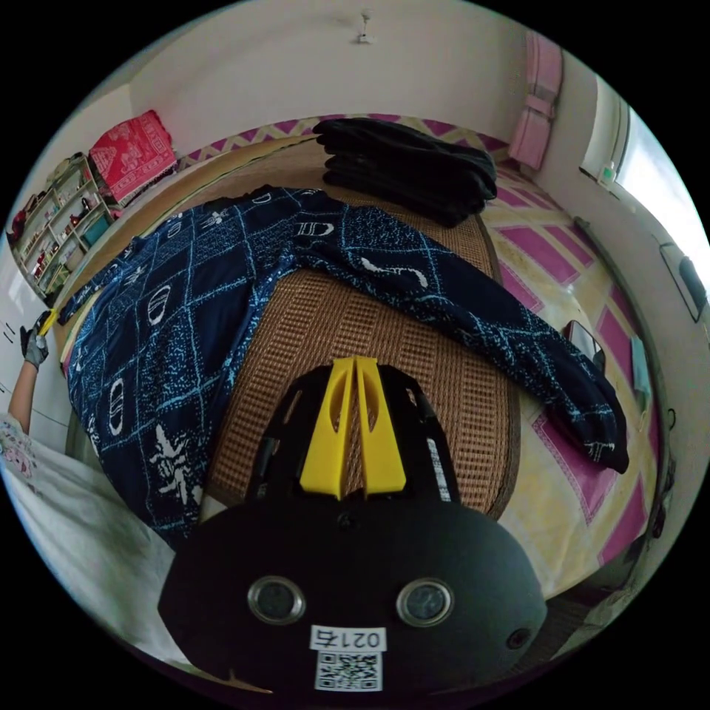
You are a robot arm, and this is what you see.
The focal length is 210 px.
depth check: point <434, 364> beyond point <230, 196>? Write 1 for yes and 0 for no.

0

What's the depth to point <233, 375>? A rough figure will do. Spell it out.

Twenty-four centimetres

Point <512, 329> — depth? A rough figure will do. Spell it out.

Twenty-seven centimetres

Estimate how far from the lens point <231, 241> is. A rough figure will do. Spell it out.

Thirty-eight centimetres

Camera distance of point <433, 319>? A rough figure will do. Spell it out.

Twenty-seven centimetres

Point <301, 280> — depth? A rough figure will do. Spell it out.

Thirty-three centimetres

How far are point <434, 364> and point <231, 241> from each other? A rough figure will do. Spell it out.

Forty-eight centimetres

